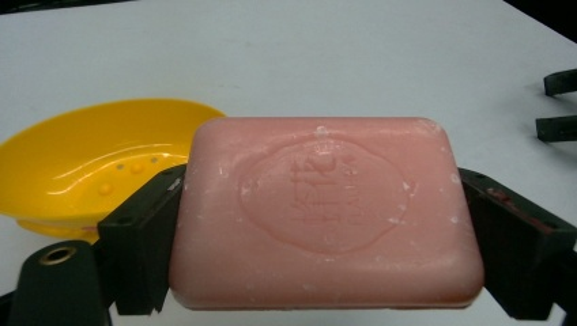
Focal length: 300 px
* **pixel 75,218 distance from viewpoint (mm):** 132
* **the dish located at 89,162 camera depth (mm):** 182
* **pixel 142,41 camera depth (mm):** 299
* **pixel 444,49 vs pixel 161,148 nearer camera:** pixel 161,148
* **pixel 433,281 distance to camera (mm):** 64
